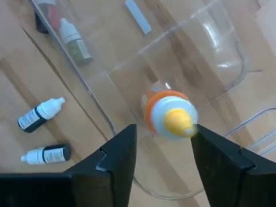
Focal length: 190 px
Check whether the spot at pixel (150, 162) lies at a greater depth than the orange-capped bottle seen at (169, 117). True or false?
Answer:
true
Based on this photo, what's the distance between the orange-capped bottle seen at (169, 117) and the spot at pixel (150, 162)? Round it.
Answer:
The spot at pixel (150, 162) lies at a distance from the orange-capped bottle seen at (169, 117) of about 13 centimetres.
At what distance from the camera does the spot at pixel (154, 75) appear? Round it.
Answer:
The depth of the spot at pixel (154, 75) is 21 centimetres.
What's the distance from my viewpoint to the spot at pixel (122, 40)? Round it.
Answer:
The picture puts the spot at pixel (122, 40) at a depth of 20 centimetres.
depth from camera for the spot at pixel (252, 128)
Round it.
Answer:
Seen from the camera, the spot at pixel (252, 128) lies at a depth of 22 centimetres.
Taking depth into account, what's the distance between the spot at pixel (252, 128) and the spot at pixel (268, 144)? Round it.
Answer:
Taking depth into account, the spot at pixel (252, 128) and the spot at pixel (268, 144) are 3 centimetres apart.
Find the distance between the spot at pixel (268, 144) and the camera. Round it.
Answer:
The distance between the lens and the spot at pixel (268, 144) is 22 centimetres.
